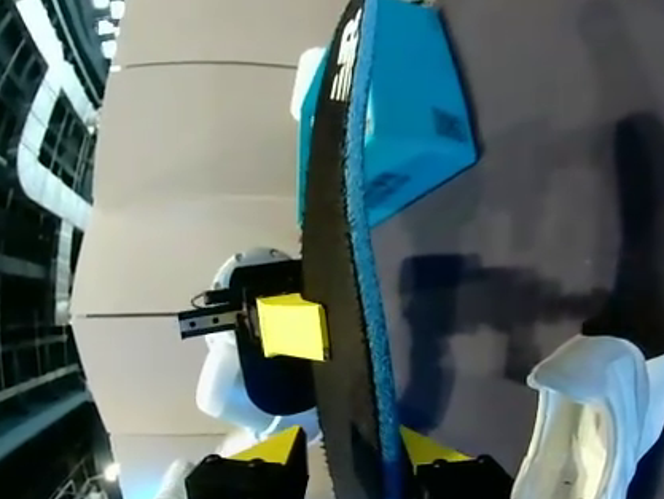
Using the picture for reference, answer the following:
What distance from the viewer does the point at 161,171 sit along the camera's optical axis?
64.94 inches

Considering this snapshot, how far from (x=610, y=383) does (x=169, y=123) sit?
2.001 metres

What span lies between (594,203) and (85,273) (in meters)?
1.880

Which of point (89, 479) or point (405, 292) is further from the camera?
point (89, 479)

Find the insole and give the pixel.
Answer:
(352,267)

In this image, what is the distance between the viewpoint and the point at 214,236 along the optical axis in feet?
5.457

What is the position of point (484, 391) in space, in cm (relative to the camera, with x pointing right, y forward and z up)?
(18.0, 33.7, -16.1)

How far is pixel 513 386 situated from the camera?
295 mm

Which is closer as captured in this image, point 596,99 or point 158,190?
point 596,99

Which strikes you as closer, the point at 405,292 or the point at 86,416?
the point at 405,292

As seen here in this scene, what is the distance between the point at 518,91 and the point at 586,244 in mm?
189

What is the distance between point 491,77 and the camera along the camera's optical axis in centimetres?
34.5

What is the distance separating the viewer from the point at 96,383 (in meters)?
1.375

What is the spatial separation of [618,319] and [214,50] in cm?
210.8

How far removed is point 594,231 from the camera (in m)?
0.222

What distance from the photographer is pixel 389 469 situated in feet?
0.256

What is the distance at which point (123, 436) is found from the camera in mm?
1501

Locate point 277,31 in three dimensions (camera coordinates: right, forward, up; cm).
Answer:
(-33.7, 170.4, 133.8)
